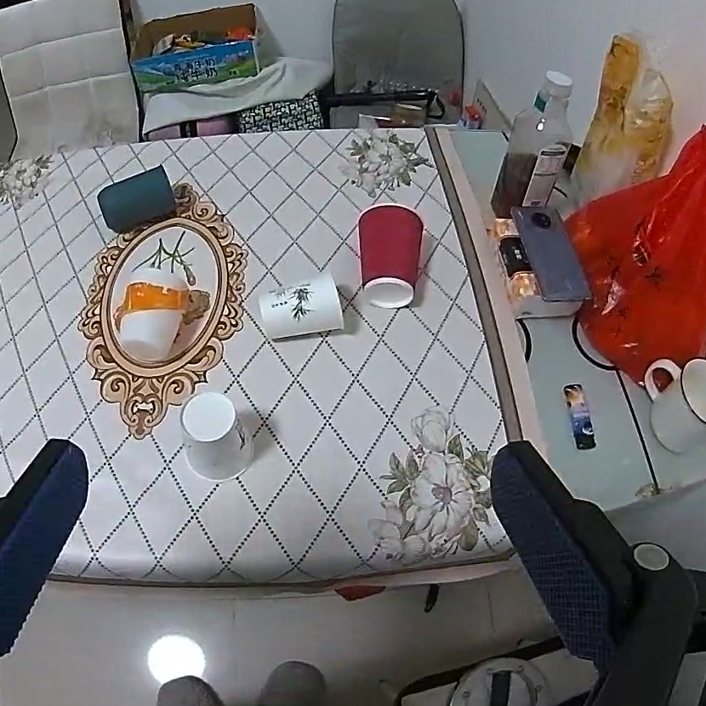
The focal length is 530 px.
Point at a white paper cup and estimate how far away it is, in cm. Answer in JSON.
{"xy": [307, 306], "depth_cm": 59.9}
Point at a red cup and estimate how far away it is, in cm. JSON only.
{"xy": [387, 230], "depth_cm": 65.0}
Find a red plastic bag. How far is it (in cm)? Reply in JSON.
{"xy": [652, 241], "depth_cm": 51.6}
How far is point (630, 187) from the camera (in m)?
0.579
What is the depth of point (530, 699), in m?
0.559
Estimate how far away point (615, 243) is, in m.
0.587
